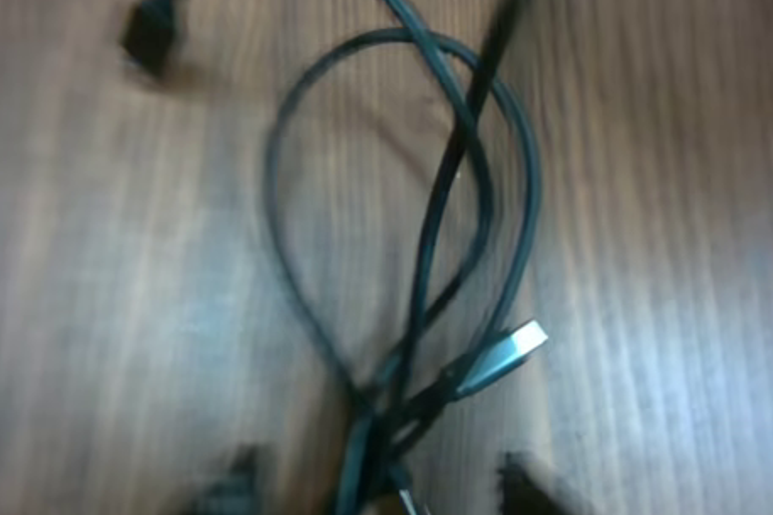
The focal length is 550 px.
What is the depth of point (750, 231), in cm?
21.0
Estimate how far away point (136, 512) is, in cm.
17.0
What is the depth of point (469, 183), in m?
0.20
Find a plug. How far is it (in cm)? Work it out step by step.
Pixel: (151, 34)
Endpoints: (132, 13), (177, 30)
Span in the image = √((177 - 132)² + (30 - 13)²) = 48 px
Real span ≈ 1.5 cm
Depth = focal length × real span / span in the image = 550 × 1.5 / 48 = 17.2 cm
